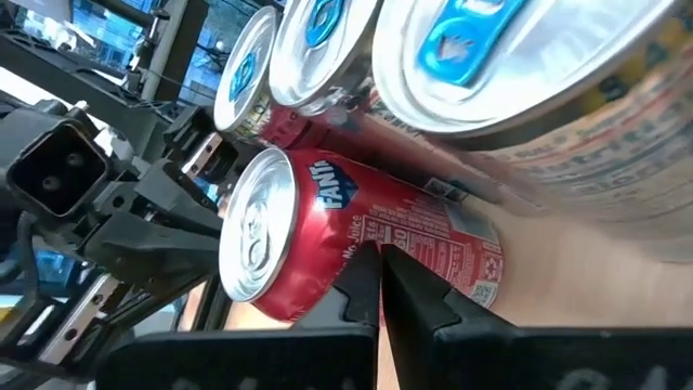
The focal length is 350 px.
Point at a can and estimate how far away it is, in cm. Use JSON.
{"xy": [314, 204], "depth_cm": 11.1}
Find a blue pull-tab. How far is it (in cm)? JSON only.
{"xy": [472, 22], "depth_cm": 5.5}
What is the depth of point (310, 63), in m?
0.096
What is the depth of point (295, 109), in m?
0.099
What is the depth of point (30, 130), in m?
0.190
